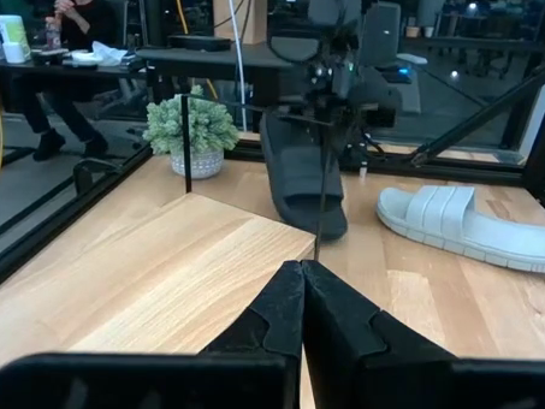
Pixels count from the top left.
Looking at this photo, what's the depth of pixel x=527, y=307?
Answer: About 0.431 m
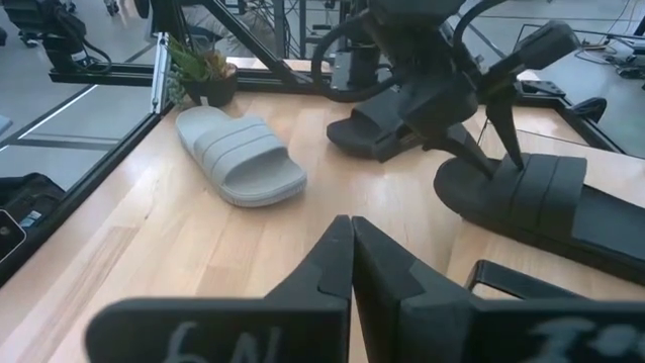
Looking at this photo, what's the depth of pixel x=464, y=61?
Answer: About 0.269 m
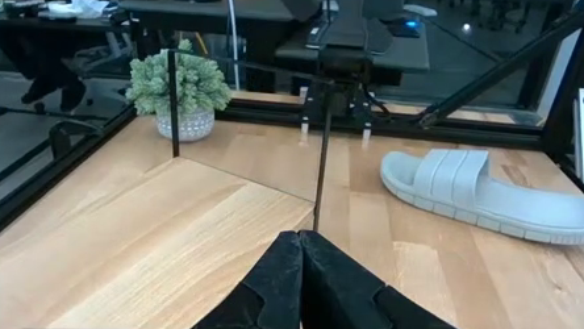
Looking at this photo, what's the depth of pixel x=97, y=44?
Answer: About 2.205 m
